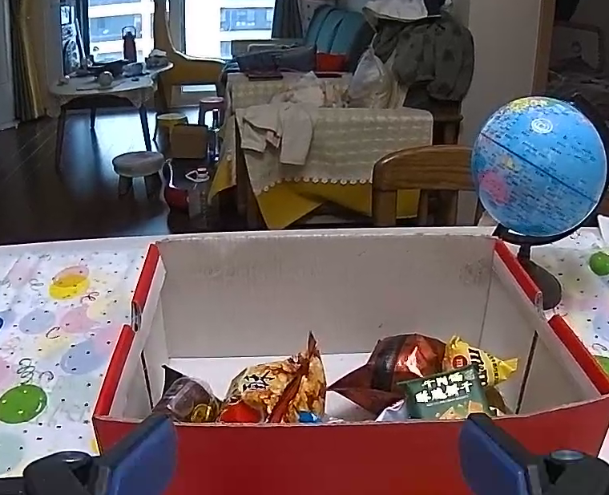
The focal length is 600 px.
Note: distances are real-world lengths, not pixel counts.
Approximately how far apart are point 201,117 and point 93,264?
3.270m

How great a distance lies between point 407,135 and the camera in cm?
216.1

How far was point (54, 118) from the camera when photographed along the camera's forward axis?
4501 millimetres

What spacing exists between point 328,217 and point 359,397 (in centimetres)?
190.6

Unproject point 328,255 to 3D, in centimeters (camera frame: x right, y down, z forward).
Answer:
(1.9, 0.6, 47.8)

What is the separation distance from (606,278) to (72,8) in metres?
5.034

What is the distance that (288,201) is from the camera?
2249mm

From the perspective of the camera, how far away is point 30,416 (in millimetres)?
421

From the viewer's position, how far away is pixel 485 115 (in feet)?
7.457

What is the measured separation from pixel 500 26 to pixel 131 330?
2.158 metres

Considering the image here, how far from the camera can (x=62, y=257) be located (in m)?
0.679

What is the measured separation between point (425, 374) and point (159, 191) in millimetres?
2837

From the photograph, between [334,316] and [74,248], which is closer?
[334,316]

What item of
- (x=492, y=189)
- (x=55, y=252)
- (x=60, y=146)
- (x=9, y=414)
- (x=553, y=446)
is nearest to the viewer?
(x=553, y=446)

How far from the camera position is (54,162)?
138.28 inches

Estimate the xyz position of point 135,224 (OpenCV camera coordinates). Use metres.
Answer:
(-0.781, -0.112, 2.696)

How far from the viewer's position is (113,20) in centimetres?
472.1

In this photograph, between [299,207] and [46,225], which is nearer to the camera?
[299,207]

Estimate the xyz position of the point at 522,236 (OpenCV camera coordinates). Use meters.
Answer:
(0.227, -0.013, 0.598)

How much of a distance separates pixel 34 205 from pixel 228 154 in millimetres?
1285

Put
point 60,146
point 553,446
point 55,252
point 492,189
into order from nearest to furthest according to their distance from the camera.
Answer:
point 553,446 → point 492,189 → point 55,252 → point 60,146

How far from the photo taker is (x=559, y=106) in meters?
0.531
